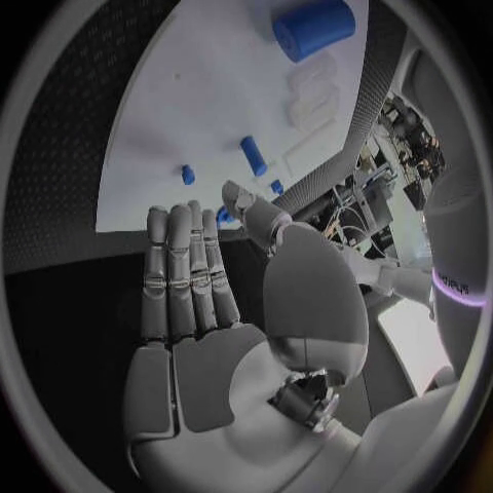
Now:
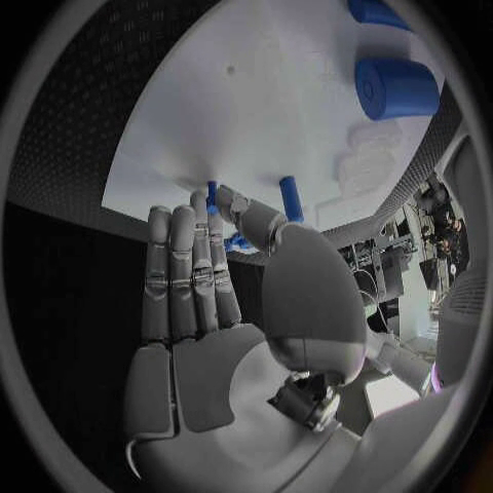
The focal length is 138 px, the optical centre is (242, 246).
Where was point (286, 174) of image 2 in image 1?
[244, 135]
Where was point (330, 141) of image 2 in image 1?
[273, 94]
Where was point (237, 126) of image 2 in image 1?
[194, 113]
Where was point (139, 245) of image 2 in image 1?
[136, 259]
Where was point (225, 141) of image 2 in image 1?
[187, 127]
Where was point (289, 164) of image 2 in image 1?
[245, 127]
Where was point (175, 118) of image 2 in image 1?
[145, 125]
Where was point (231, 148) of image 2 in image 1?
[194, 131]
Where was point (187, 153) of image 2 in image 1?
[160, 149]
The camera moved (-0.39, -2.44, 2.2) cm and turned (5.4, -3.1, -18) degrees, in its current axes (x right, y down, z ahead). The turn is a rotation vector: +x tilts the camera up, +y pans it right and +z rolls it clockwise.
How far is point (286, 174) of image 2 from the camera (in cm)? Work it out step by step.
In image 1: (244, 135)
Lens distortion: too large to triangulate
Depth ~ 13.4 cm
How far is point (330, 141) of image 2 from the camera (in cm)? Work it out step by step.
In image 1: (273, 94)
Lens distortion: too large to triangulate
Depth ~ 9.6 cm
